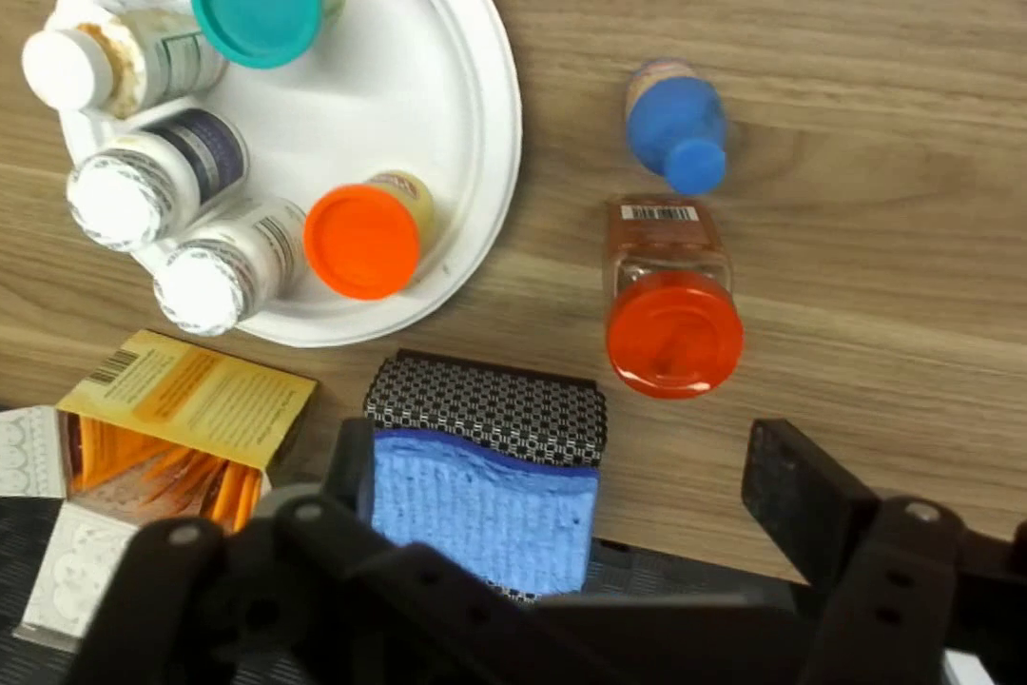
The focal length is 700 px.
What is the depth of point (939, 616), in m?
0.085
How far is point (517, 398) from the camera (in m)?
0.341
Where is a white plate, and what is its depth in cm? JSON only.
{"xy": [396, 98], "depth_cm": 31.8}
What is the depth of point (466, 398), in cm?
33.8
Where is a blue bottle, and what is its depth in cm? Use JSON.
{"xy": [675, 110], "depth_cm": 22.5}
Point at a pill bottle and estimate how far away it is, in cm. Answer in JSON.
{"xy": [146, 184], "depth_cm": 27.2}
